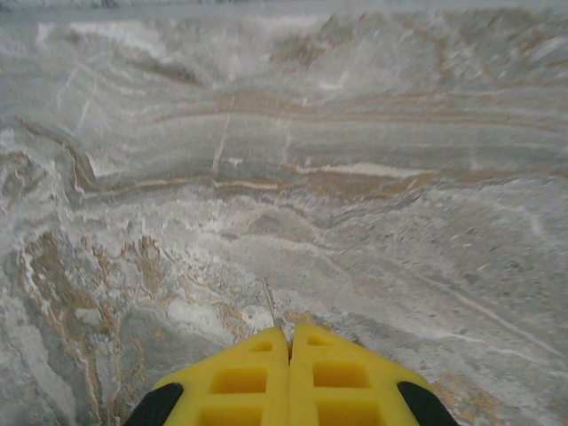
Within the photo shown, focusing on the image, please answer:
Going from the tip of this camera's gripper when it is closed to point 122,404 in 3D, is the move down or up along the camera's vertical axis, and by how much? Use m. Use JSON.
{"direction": "down", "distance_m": 0.057}

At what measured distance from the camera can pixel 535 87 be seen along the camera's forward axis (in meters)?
0.180

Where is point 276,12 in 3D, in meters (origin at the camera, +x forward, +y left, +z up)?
(0.232, 0.006, 0.135)

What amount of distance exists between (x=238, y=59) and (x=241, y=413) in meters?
0.213

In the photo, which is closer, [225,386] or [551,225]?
[225,386]

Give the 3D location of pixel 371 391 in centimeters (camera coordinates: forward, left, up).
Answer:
(6.1, -1.5, -3.2)

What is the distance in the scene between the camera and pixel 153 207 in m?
0.198

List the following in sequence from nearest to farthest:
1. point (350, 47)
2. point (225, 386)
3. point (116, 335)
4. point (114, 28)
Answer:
point (225, 386) < point (116, 335) < point (350, 47) < point (114, 28)

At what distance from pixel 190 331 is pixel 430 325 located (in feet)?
0.371

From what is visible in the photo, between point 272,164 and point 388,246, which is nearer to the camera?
point 388,246

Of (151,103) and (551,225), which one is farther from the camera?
(151,103)

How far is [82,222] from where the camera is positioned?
20.4cm

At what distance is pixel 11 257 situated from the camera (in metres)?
0.205

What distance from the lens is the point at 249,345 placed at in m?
0.080

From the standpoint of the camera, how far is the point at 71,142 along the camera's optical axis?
0.743ft

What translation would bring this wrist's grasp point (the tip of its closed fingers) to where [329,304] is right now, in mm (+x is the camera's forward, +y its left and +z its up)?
(70, -20, -8)

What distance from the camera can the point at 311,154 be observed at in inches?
7.51

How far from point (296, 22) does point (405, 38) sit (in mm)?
70

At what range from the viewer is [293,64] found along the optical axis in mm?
214

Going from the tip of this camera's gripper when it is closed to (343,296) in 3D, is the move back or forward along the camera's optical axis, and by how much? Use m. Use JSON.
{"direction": "forward", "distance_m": 0.070}

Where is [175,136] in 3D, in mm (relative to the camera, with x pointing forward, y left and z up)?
(212, 68, 47)

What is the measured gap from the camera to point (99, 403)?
168 mm

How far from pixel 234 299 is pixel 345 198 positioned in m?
0.076

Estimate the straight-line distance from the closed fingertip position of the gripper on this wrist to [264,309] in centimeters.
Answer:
7.6

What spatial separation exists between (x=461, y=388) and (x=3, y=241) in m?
0.261

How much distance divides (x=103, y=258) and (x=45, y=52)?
0.182 meters

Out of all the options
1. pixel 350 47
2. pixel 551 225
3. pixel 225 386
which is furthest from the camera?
pixel 350 47
